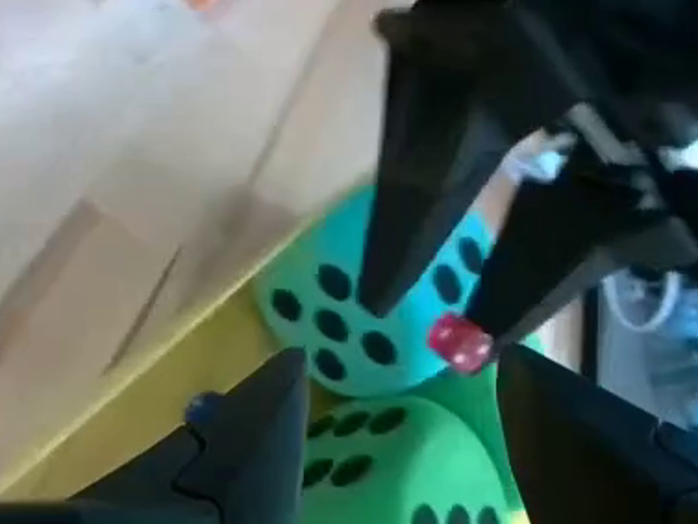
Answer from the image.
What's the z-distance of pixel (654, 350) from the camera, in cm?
It's roughly 329.1 cm from the lens.
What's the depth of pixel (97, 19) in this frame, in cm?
Somewhere near 26.9 cm.
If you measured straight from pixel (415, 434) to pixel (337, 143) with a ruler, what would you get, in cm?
I'd say 20.1 cm.
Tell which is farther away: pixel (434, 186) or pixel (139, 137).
Pixel (139, 137), I'd say.
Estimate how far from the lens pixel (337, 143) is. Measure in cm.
37.0 cm.
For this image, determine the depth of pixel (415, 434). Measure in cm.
Pixel (415, 434) sits about 22.5 cm away.
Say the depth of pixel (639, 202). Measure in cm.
18.3 cm, roughly.
